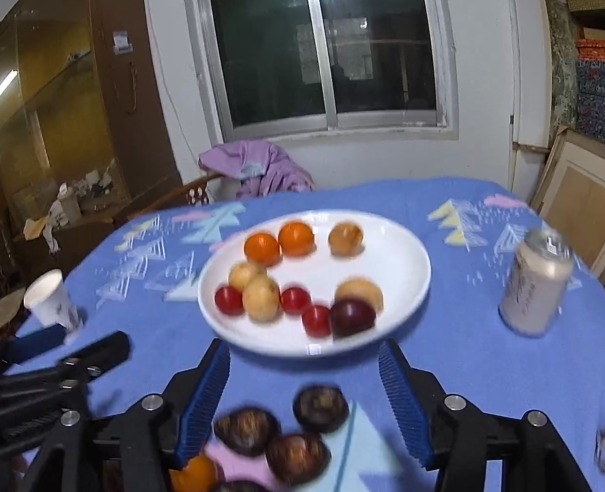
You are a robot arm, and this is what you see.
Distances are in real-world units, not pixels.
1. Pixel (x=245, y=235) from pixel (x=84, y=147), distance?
Roughly 1488mm in a straight line.
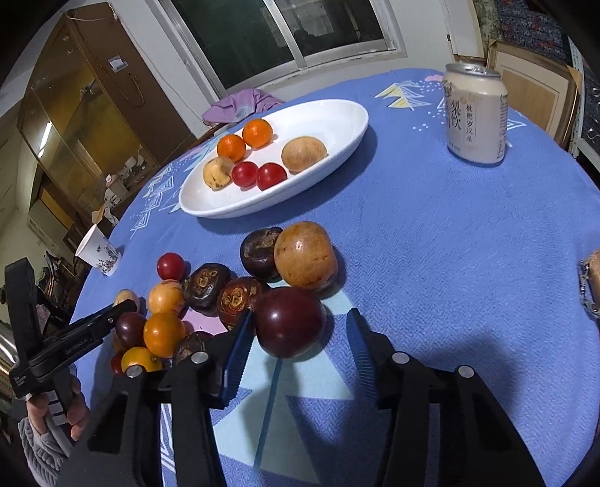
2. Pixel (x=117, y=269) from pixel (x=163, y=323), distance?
Roughly 289mm in a straight line.
